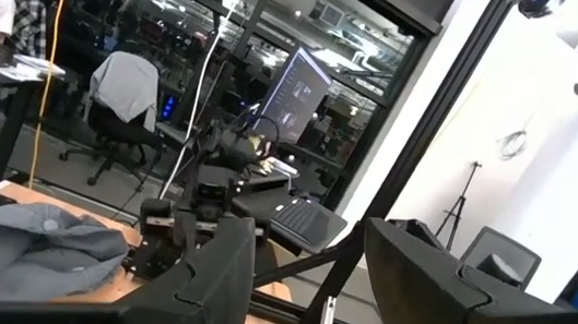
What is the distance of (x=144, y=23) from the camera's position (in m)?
3.251

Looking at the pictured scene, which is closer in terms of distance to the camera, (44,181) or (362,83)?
(44,181)

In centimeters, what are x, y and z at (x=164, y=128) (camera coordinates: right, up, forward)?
(-48.4, 13.1, 136.2)

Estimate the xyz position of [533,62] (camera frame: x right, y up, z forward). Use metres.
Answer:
(2.090, 0.849, 3.076)

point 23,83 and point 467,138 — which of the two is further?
point 467,138

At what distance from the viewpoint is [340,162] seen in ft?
12.344

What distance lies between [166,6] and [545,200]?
3.758 meters

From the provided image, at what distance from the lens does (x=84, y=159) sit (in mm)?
3002

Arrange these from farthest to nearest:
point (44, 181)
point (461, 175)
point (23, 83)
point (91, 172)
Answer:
point (461, 175) → point (91, 172) → point (44, 181) → point (23, 83)

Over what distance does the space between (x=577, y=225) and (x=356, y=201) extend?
1.808 meters

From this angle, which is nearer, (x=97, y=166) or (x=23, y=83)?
(x=23, y=83)

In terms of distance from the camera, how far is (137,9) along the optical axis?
3.205 metres

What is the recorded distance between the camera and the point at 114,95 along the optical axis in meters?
2.938

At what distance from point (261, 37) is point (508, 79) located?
2268 mm

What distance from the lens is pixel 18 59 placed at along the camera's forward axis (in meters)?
1.996

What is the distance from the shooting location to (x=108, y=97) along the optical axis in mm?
2905

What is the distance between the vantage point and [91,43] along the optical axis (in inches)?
124.60

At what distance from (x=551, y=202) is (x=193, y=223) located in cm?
343.9

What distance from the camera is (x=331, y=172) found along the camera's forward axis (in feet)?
12.409

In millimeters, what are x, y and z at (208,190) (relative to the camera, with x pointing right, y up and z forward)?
(-117, -41, 506)

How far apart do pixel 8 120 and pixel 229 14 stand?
211.0cm

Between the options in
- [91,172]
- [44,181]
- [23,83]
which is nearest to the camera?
[23,83]

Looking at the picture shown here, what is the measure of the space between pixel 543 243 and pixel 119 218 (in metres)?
3.384
